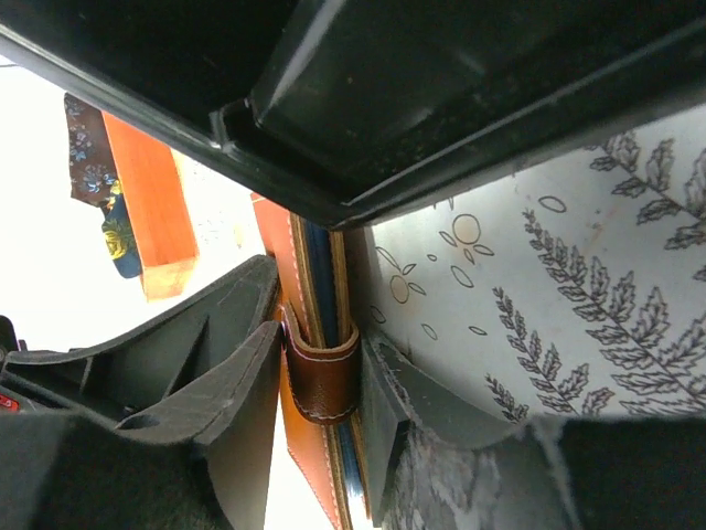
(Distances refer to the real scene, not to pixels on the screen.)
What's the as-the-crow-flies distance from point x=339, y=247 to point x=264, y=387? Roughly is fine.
Around 0.04 meters.
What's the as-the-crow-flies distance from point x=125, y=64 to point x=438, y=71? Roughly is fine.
Around 0.04 meters.
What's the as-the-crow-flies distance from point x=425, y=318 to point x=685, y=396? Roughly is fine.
Around 0.06 meters.
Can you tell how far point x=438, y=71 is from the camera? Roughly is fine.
Estimated at 0.04 meters.
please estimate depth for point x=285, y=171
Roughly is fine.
It's 0.07 meters away.
